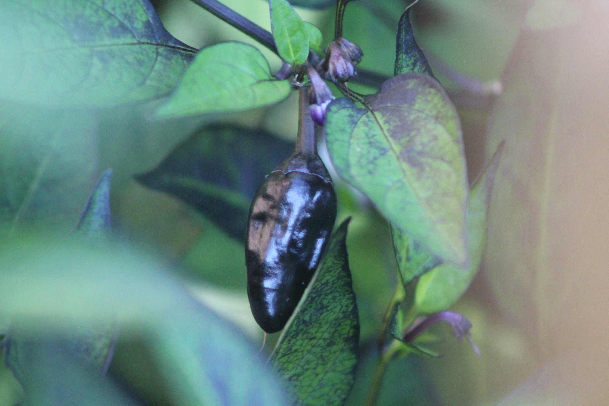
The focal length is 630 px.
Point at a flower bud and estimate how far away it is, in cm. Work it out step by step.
Location: (318, 96)
Endpoints: (313, 68), (321, 125)
Size in pixels = sqrt((321 - 313)^2 + (125 - 68)^2) = 58 px
Actual size ≈ 1.1 cm
Distance = focal length * actual size / size in pixels = 630 * 1.1 / 58 = 11.9 cm
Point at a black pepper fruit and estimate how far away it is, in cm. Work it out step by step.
Location: (289, 230)
Endpoints: (267, 332), (305, 92)
Size in pixels = sqrt((305 - 267)^2 + (332 - 92)^2) = 243 px
Actual size ≈ 4.3 cm
Distance = focal length * actual size / size in pixels = 630 * 4.3 / 243 = 11.1 cm
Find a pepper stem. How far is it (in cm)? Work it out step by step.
Location: (305, 127)
Endpoints: (303, 87), (307, 153)
Size in pixels = sqrt((307 - 303)^2 + (153 - 87)^2) = 66 px
Actual size ≈ 1.2 cm
Distance = focal length * actual size / size in pixels = 630 * 1.2 / 66 = 11.5 cm
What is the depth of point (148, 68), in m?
0.124
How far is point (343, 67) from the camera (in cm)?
11.5
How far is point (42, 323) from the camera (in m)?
0.130
